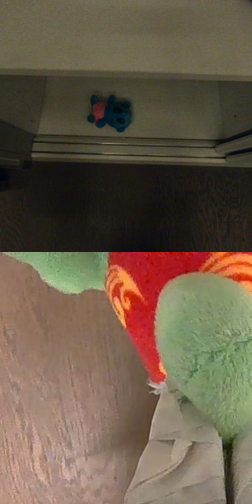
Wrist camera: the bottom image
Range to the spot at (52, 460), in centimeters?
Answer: Depth: 73.7 cm.
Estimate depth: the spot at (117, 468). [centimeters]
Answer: Its depth is about 76.0 cm.
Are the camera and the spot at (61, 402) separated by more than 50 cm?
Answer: Yep
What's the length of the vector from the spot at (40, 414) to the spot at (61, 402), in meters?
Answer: My estimate is 0.034 m.
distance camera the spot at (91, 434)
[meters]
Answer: The camera is 0.738 m from the spot at (91, 434).
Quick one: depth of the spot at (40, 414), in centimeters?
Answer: The depth is 71.3 cm.
